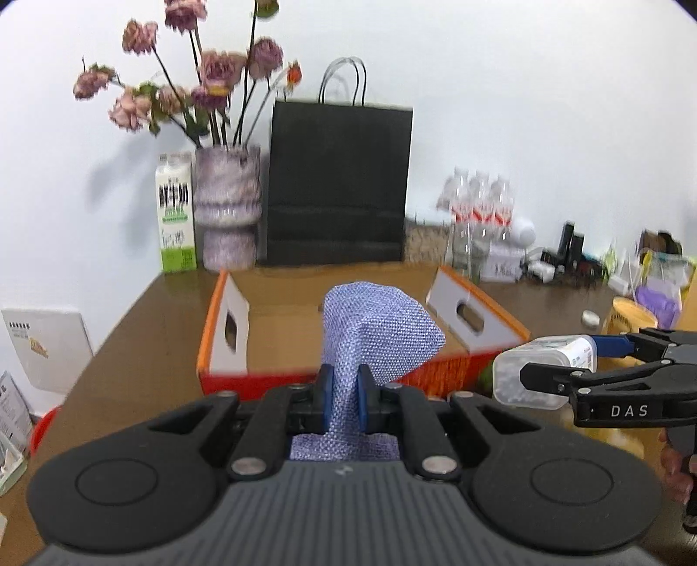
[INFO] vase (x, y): 226,204
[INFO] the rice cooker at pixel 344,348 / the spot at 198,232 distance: not found
